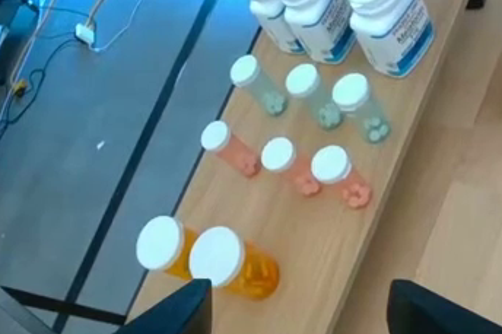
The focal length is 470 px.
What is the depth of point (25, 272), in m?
2.10
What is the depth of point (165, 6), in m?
2.29
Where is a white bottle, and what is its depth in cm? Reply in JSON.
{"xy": [390, 22], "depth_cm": 34.1}
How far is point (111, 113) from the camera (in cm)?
219.3
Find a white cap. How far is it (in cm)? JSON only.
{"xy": [218, 253], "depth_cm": 34.0}
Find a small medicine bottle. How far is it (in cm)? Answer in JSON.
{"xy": [334, 172], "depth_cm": 32.0}
